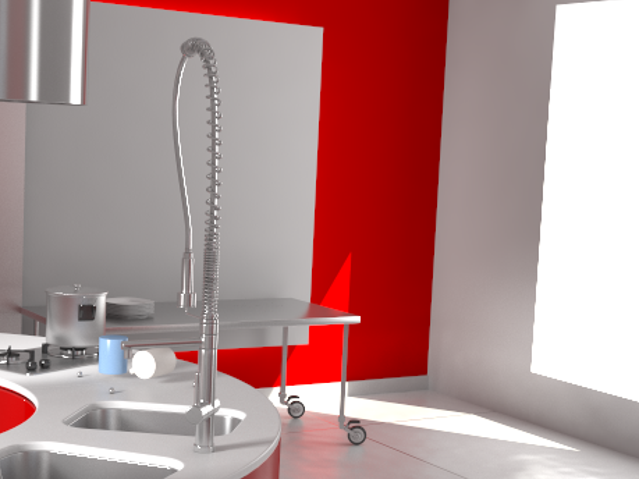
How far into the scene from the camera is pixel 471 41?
24.9ft

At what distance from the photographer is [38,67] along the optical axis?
11.8 ft

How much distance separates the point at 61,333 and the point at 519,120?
4.07 meters

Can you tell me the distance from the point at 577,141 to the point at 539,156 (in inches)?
10.2

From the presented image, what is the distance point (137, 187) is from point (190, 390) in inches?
126

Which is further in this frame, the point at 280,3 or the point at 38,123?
the point at 280,3

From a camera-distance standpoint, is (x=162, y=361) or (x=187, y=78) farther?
(x=187, y=78)

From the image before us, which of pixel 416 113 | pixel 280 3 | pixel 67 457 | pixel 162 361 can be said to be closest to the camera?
pixel 67 457

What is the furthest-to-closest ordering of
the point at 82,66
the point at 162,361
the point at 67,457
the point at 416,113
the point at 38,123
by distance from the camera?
the point at 416,113 → the point at 38,123 → the point at 82,66 → the point at 162,361 → the point at 67,457

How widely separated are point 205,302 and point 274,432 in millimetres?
424

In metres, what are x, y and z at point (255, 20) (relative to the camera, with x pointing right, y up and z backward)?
(-0.34, 1.18, -6.76)

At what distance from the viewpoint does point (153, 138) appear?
651 cm

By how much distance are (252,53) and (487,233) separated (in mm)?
1825

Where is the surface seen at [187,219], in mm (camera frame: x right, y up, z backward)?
(-300, 45, -2841)

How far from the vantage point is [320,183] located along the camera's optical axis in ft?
24.4

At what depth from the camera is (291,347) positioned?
7427mm

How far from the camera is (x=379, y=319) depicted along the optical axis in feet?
25.4

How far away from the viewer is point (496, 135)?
291 inches

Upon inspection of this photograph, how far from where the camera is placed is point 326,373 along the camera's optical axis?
24.9 feet

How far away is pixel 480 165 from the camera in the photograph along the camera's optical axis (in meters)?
7.52

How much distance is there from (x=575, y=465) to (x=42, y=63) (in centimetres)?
372

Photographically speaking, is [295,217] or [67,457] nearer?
[67,457]

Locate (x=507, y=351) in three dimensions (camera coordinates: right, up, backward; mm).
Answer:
(1122, -669, -7302)
